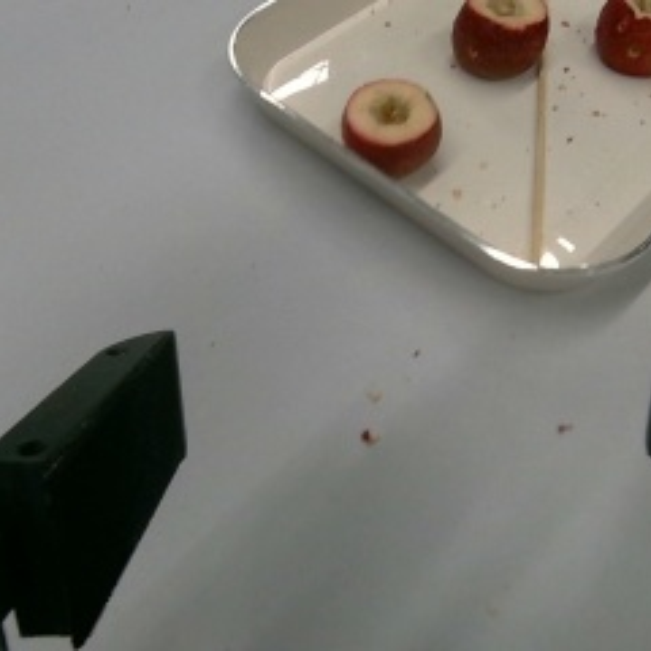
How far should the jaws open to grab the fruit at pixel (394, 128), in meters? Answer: 0.030
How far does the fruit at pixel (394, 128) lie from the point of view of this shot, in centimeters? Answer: 16.8
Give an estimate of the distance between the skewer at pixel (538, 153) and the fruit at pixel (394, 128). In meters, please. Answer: 0.049
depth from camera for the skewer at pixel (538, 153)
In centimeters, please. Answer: 18.4
